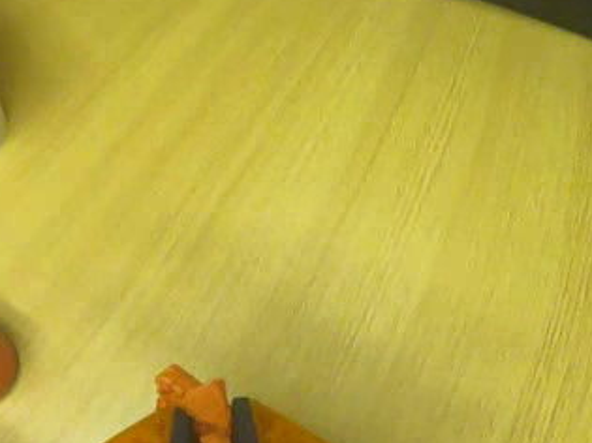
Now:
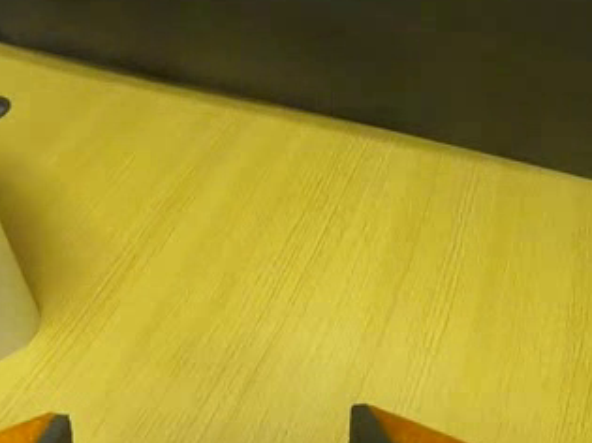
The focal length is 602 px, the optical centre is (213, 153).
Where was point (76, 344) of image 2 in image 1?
[43, 153]
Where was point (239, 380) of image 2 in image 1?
[209, 198]
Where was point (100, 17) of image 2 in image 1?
out of view
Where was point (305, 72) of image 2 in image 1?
out of view
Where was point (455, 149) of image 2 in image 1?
out of view
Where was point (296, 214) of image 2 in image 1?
[285, 43]
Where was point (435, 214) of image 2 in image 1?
[433, 55]
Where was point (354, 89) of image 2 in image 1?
out of view
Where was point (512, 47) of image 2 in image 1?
out of view
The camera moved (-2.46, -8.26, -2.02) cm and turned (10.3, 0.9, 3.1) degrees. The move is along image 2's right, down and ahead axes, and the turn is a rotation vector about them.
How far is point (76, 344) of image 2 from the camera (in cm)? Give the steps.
Same point in image 1: (43, 153)
Lens distortion: too large to triangulate
Depth by eye ≈ 44.5 cm
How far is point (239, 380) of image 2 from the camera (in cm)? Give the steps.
Same point in image 1: (209, 198)
Lens distortion: too large to triangulate
Depth by eye ≈ 41.4 cm
